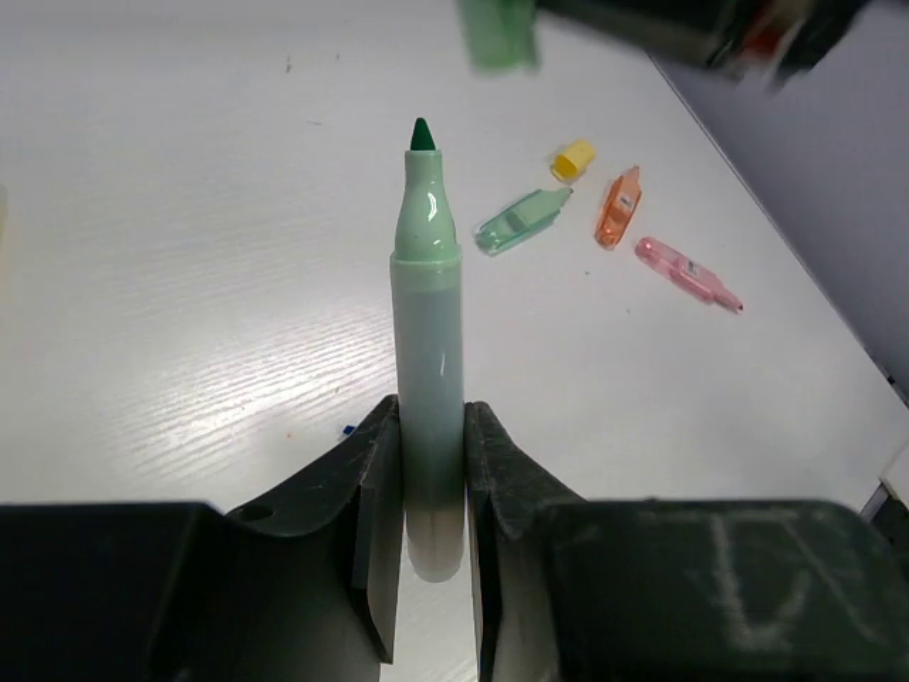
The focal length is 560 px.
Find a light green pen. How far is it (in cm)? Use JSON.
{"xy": [428, 252], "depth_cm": 10.6}
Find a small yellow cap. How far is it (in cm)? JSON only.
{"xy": [575, 157], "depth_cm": 47.0}
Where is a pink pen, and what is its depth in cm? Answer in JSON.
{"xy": [663, 259], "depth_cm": 48.0}
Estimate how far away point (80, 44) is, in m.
0.33
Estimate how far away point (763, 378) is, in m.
0.48
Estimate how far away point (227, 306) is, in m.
0.30
